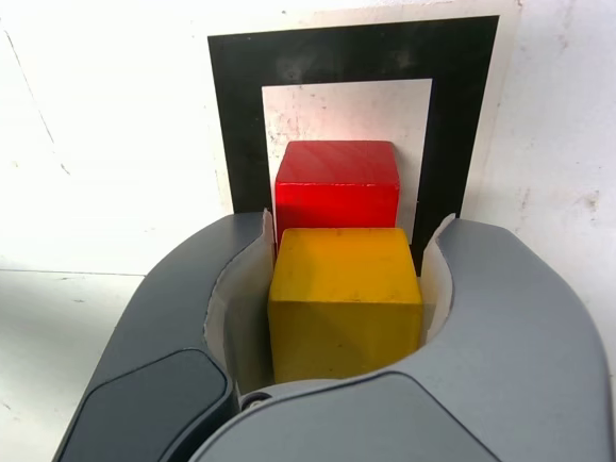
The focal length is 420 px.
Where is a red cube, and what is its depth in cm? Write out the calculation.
Pixel: (337, 194)
Edge pixels: (273, 195), (399, 188)
Size in the image = √((399 - 273)² + (195 - 188)²) = 126 px
True size ≈ 4.0 cm
Distance = focal length · true size / size in the image = 420 · 4.0 / 126 = 13.3 cm
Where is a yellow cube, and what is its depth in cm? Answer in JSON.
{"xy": [345, 303], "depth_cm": 10.7}
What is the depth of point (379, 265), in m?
0.12
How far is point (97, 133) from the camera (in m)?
0.18
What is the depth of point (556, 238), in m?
0.17
